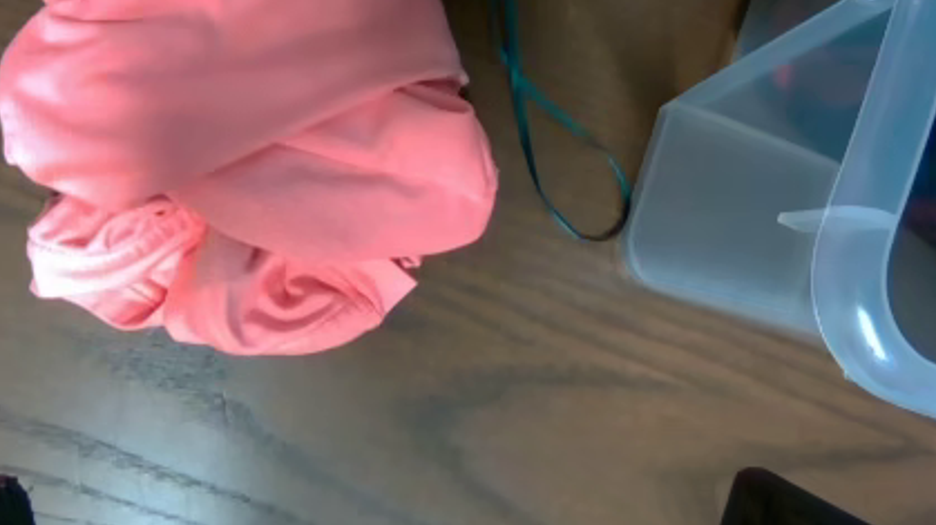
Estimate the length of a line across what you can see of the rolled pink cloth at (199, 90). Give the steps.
Physical span ≈ 13.8 cm
Edges: (1, 124), (455, 48)
Apparent span = sqrt((455 - 1)^2 + (124 - 48)^2) = 460 px
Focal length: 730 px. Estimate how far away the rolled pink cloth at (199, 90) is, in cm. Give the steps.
Depth = focal length * physical span / apparent span = 730 * 13.8 / 460 = 21.9 cm
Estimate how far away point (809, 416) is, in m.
0.288
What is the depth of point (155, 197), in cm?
21.0
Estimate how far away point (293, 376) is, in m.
0.262
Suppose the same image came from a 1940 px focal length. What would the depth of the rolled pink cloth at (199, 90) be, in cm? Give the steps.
Depth = focal length * physical span / apparent span = 1940 * 13.8 / 460 = 58.2 cm
